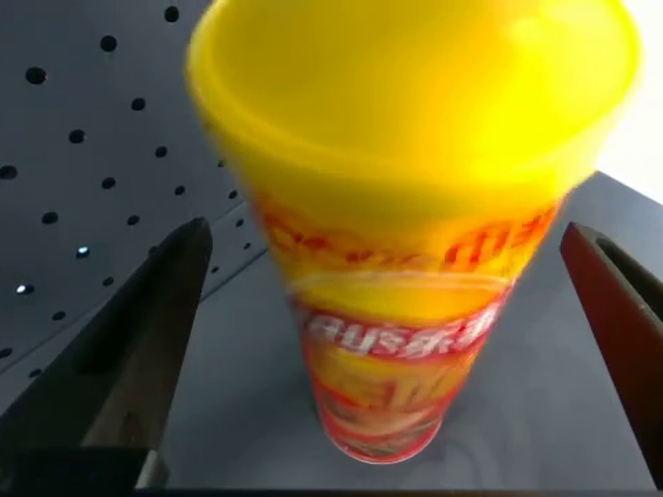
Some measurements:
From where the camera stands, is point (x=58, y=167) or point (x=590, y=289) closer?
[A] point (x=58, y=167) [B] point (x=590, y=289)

[B]

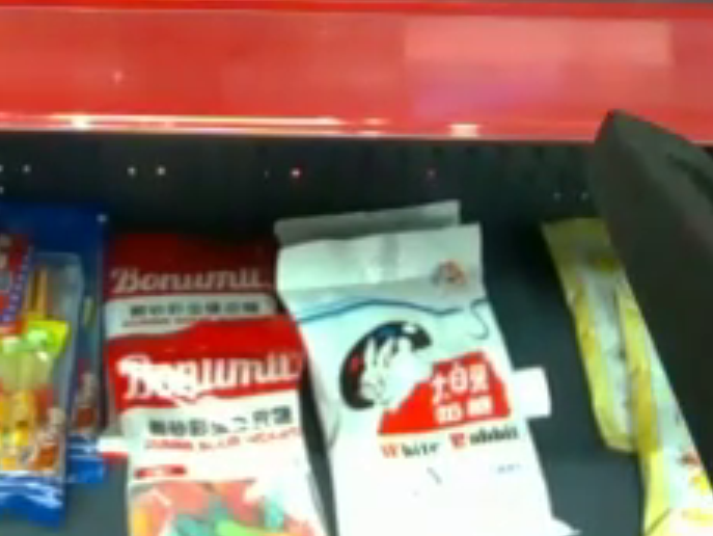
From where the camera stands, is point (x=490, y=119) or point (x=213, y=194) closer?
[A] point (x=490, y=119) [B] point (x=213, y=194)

[A]

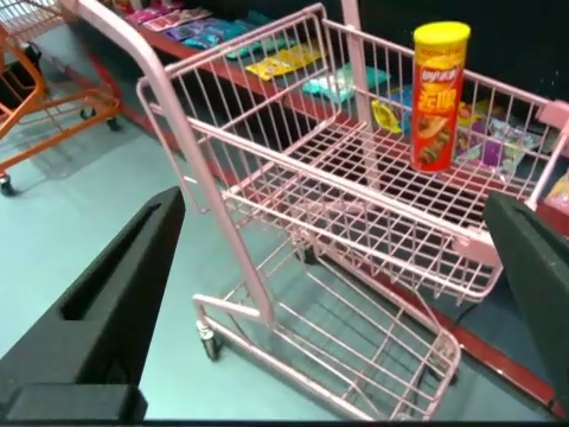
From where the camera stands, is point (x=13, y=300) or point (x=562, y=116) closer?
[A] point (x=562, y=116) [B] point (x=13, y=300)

[A]

